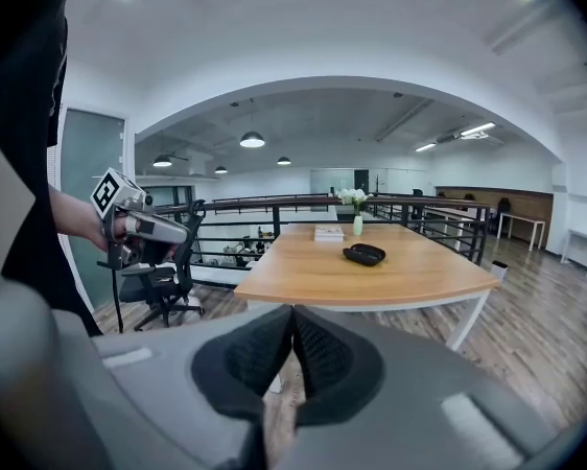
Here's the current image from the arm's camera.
The picture puts pixel <179, 299> at a depth of 4.9 ft.
The camera sees pixel <402, 172> at a depth of 17.7 ft.
The camera depth at pixel <422, 275> is 1.6 ft.
